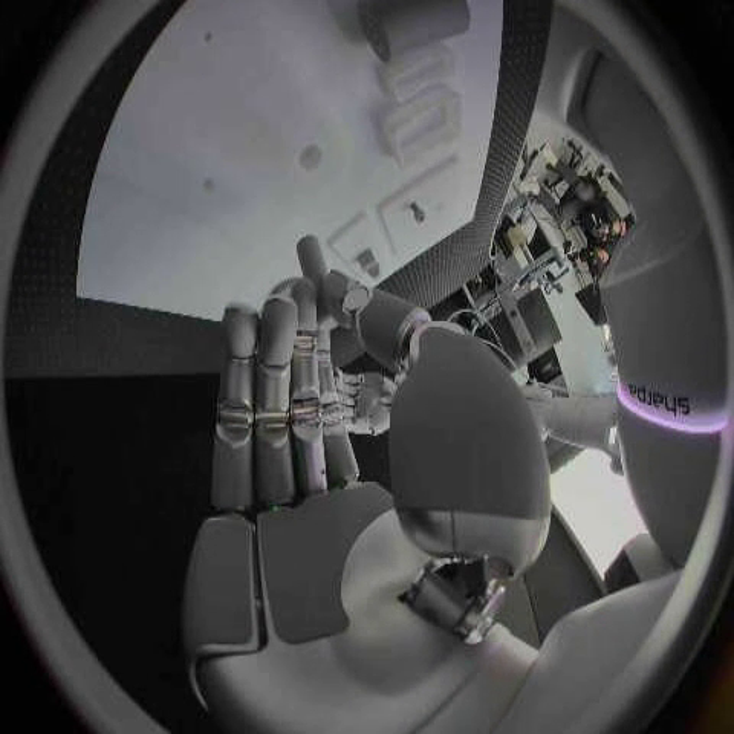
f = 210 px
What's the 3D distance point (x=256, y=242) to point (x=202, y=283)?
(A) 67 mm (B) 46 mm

A

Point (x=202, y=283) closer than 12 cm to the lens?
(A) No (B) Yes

A

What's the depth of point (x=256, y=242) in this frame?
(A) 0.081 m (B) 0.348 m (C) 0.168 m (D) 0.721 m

C

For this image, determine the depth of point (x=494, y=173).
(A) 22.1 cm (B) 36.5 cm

A

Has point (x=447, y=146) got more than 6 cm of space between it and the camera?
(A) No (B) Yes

B

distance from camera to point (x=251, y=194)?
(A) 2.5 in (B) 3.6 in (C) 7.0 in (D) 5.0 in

D

